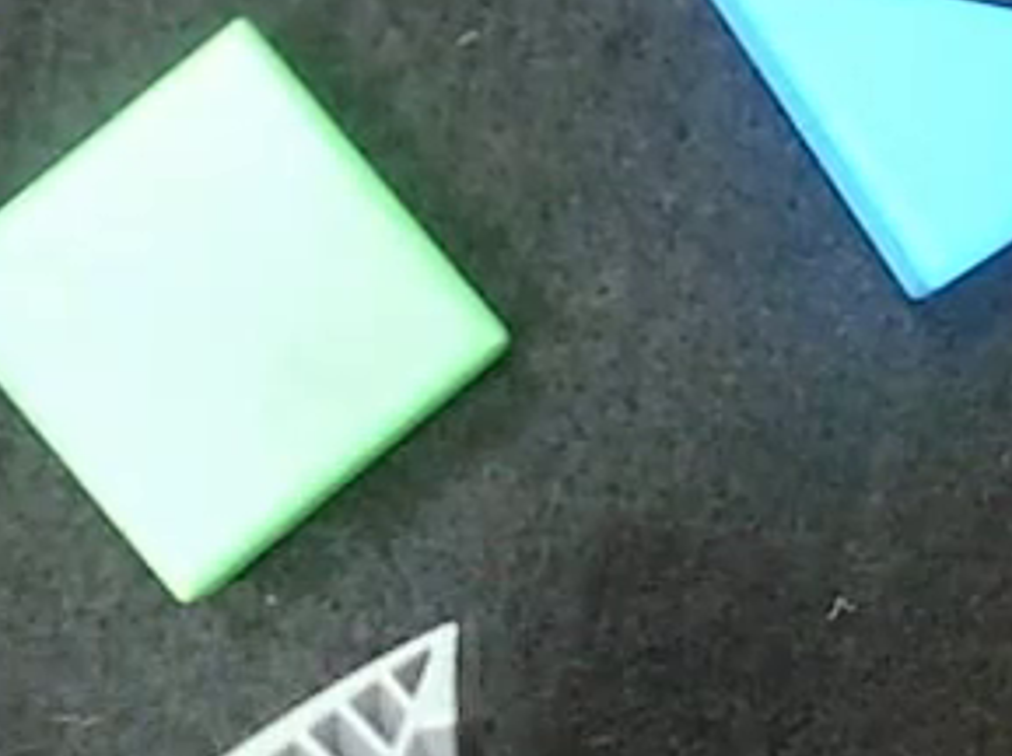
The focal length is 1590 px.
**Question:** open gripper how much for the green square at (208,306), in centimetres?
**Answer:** 3 centimetres

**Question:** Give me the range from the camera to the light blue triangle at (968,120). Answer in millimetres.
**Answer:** 133 millimetres

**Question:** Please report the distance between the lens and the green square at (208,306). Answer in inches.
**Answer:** 5 inches

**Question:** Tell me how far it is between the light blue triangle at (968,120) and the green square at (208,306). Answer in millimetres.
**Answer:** 65 millimetres

